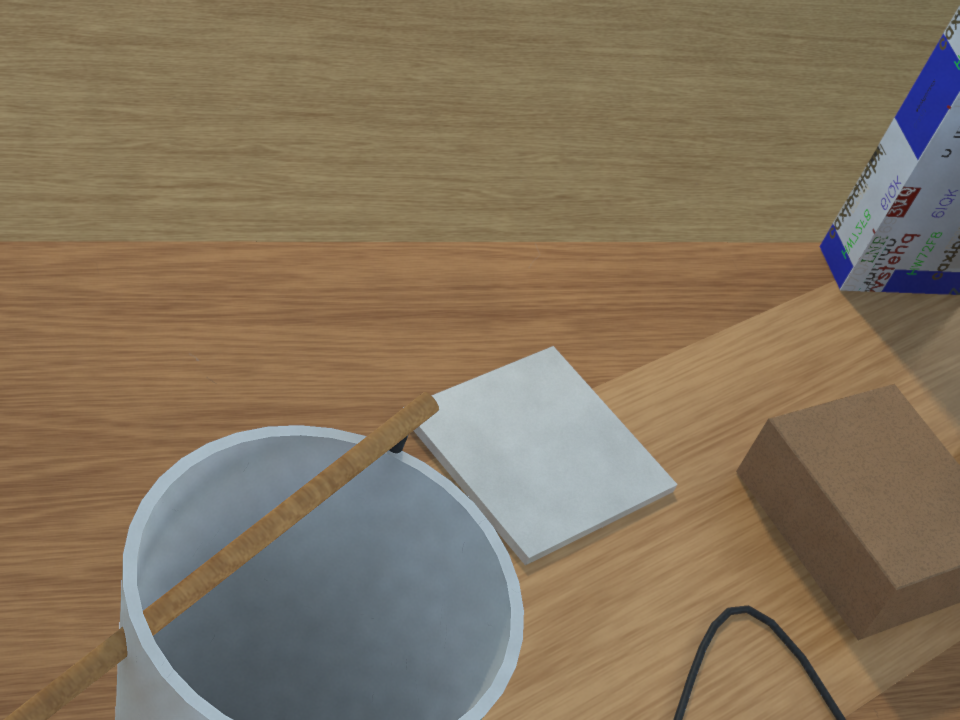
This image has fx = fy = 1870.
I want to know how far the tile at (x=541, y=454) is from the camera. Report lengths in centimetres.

91.2 centimetres

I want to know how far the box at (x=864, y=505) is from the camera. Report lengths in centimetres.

89.8 centimetres

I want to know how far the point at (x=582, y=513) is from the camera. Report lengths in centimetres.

89.4 centimetres

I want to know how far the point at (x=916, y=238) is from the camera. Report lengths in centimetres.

105.3 centimetres

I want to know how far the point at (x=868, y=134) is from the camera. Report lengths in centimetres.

279.4 centimetres

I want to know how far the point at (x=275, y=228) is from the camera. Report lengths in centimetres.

228.9 centimetres

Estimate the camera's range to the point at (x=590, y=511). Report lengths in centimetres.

89.6 centimetres

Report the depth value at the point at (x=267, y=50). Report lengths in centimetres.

251.8 centimetres

